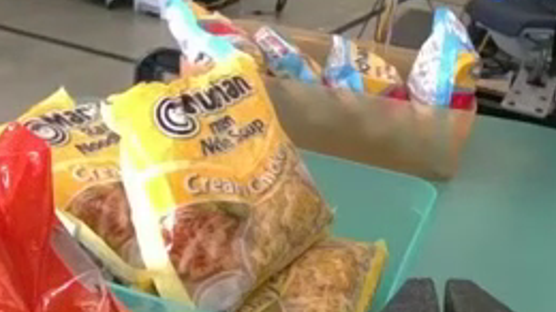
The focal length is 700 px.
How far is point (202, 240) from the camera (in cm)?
31.5
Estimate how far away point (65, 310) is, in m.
0.16
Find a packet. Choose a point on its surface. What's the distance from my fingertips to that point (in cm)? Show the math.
Where the fingertips would meet: at (442, 309), depth ≈ 11.0 cm
Packet: at (227, 204), depth ≈ 32.2 cm
Ahead = object depth - fingertip depth = 32.2 - 11.0 = 21.2 cm
Right of the fingertips ≈ -8.0 cm
Down from the fingertips ≈ -1.2 cm
Distance = √(ahead² + right² + down²) = √(21.2² + (-8.0)² + (-1.2)²) = 22.7 cm
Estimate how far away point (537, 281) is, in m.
0.47
